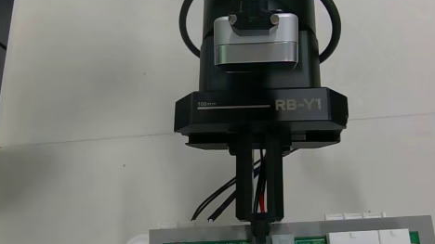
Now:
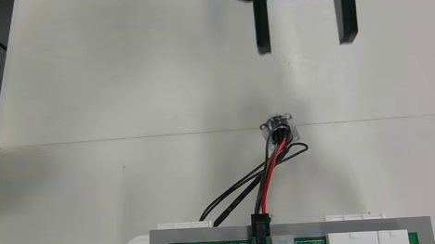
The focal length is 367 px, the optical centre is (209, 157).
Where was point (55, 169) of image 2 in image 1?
[55, 168]
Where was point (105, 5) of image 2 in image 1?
[105, 3]
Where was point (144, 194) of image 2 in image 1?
[144, 193]
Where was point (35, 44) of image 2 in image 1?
[35, 43]
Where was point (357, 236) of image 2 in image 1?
[357, 235]
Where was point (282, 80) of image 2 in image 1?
hidden
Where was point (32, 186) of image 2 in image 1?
[33, 185]
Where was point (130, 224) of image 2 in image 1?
[130, 223]
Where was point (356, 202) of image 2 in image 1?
[357, 201]
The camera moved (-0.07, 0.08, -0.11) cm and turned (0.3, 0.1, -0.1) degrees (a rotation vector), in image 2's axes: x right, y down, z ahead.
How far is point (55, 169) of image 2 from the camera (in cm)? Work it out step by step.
In image 1: (55, 168)
Lens distortion: small
With the camera's turn undone = (55, 168) rotated by (-0.3, -0.1, 0.1) degrees = (54, 170)
Disparity in x = 54 - 55 = -1 px, too small to triangulate
Depth by eye ~ 45.1 cm
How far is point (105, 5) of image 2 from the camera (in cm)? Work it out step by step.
In image 1: (105, 3)
Lens distortion: small
With the camera's turn undone = (105, 3) rotated by (-0.3, -0.1, 0.1) degrees = (105, 5)
Disparity in x = 105 - 105 = 0 px, too small to triangulate
Depth by eye ~ 51.4 cm
